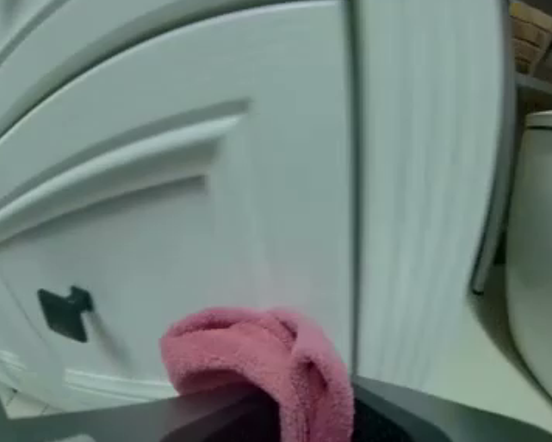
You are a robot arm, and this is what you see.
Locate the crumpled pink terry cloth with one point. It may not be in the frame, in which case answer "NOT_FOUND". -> <318, 422>
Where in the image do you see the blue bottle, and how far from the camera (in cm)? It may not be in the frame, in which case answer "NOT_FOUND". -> NOT_FOUND
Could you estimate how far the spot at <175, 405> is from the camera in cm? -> It's about 6.2cm away.
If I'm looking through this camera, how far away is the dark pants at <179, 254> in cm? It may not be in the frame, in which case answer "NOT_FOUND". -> NOT_FOUND
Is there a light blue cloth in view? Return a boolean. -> false
